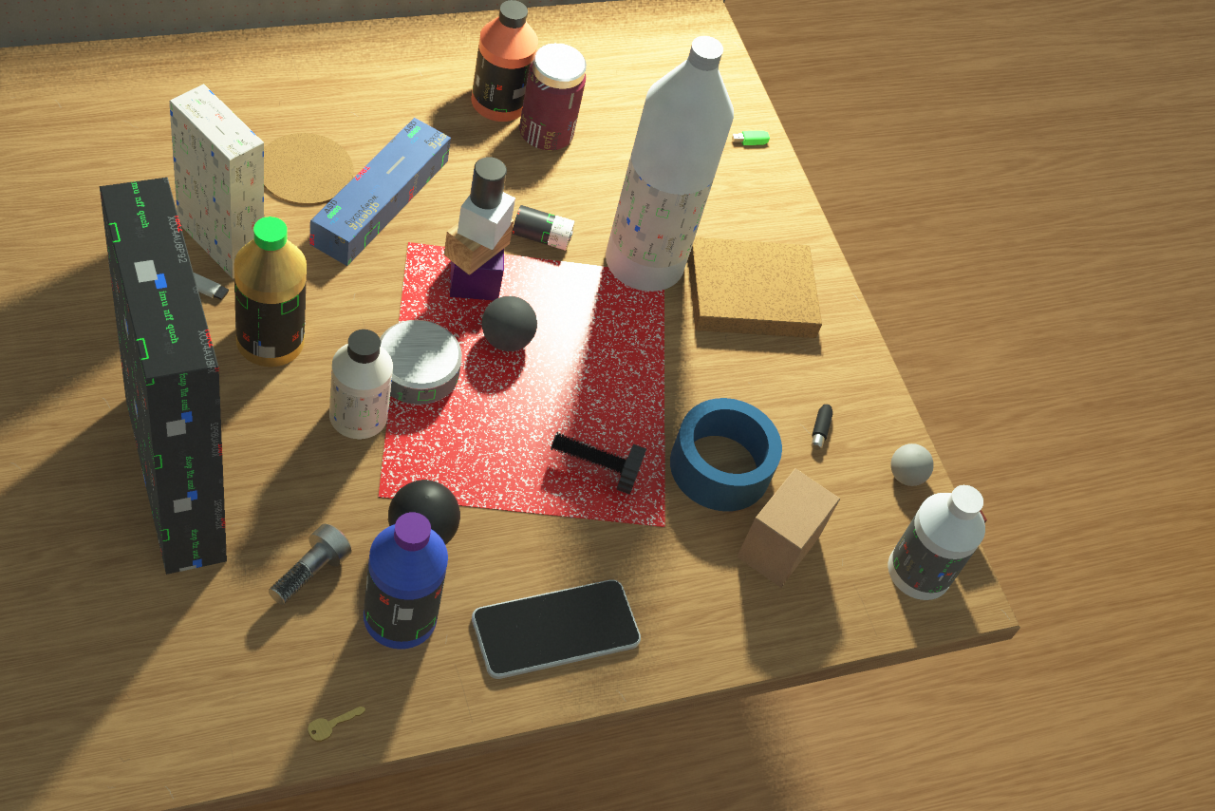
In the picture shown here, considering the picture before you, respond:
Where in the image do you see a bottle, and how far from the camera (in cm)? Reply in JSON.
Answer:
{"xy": [270, 295], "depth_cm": 151.5}

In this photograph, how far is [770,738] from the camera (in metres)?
2.429

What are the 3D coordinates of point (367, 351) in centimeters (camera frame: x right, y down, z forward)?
(-22.0, -4.9, 148.9)

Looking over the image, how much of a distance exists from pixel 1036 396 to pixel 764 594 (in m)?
1.494

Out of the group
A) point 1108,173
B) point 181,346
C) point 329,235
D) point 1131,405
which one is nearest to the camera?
point 181,346

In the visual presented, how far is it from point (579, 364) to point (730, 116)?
29.7cm

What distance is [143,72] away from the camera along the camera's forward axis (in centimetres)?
180.1

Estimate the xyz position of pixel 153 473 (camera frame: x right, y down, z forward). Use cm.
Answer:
(-37.8, 5.7, 135.0)

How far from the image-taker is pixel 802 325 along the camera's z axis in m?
1.726

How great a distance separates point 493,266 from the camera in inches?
65.38

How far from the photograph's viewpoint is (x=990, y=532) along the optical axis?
8.901ft

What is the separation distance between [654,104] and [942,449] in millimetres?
1392

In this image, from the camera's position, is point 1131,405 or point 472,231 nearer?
point 472,231

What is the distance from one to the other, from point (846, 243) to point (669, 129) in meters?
1.530

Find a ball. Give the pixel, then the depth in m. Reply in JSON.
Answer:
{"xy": [428, 504], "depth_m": 1.470}

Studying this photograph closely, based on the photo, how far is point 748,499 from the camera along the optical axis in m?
1.591

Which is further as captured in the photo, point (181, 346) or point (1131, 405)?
point (1131, 405)

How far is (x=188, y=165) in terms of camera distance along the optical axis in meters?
1.592

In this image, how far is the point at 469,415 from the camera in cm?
161.2
